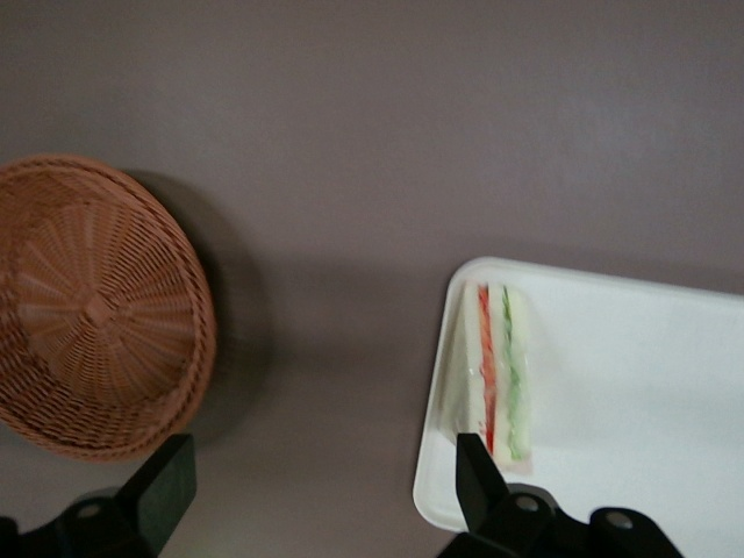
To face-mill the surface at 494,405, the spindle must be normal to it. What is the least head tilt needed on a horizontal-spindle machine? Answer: about 54 degrees
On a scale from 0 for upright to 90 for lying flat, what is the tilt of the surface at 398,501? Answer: about 90 degrees
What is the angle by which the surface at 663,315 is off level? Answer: about 1 degree
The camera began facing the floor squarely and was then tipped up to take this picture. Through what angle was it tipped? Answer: about 15 degrees
